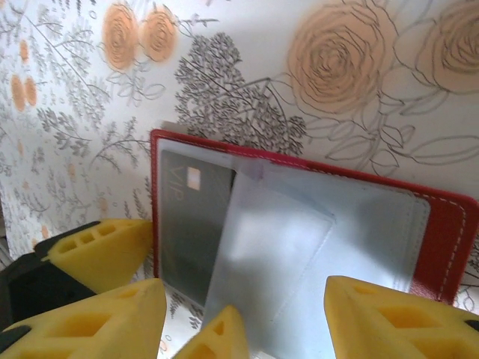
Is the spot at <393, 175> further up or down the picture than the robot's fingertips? Up
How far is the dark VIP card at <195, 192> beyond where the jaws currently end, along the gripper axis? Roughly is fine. 6 cm
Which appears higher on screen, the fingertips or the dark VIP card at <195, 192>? The dark VIP card at <195, 192>
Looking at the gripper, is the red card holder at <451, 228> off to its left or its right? Right
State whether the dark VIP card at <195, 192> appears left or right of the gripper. Left
